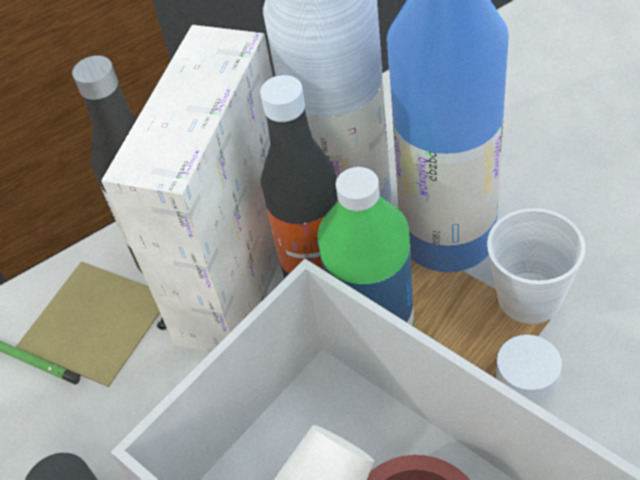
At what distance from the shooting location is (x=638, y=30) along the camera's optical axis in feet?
3.264

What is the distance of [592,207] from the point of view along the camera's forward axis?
853 mm

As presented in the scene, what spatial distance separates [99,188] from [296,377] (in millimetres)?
1407

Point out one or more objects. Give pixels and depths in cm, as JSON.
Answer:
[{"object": "cup", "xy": [535, 258], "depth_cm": 79.8}, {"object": "tile", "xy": [92, 323], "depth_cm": 83.2}]

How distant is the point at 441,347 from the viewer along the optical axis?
0.640 m

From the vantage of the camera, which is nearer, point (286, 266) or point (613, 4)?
point (286, 266)

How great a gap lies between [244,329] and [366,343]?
10.3cm

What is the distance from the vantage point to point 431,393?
2.274 ft

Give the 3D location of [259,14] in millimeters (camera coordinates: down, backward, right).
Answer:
(-635, -2591, -170)

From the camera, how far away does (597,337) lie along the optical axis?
769 millimetres

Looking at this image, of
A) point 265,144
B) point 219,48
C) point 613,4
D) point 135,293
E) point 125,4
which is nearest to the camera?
point 219,48

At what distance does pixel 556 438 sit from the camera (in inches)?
23.79

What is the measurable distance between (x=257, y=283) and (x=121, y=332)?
0.433 ft

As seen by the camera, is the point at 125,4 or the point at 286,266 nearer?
the point at 286,266

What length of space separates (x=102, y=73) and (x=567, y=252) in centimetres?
40.0

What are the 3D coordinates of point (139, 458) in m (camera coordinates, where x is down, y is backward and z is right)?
(0.152, -0.639, -0.125)

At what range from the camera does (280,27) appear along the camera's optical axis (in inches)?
27.20

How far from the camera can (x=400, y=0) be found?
8.399ft
